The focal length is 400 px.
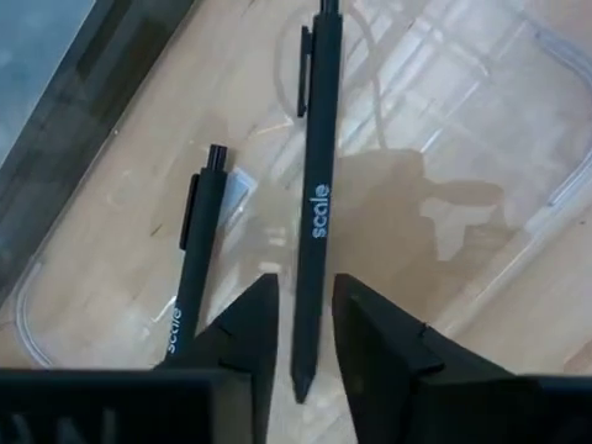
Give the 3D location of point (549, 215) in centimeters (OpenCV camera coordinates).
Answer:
(8.6, -0.2, 14.1)

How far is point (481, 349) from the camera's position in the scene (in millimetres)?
148

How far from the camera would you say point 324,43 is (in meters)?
0.141

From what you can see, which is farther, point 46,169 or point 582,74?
point 46,169

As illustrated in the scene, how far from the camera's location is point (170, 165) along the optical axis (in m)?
0.160

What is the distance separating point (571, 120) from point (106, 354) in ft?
0.661

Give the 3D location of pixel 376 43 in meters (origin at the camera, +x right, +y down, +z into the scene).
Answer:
(0.029, -0.064, 0.146)

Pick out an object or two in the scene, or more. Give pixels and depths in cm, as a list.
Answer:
- black pen (312, 185): 14.3 cm

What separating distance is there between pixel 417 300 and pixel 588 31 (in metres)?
0.105

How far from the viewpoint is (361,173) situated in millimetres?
149

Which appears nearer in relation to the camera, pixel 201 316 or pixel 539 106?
pixel 539 106

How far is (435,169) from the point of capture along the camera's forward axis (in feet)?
0.477

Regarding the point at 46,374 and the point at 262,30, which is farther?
the point at 262,30

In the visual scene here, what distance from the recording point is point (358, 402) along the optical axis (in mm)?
82

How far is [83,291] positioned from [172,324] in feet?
0.146

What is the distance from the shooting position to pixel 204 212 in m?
0.151

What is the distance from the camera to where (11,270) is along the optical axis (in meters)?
0.173

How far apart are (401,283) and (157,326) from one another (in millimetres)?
102
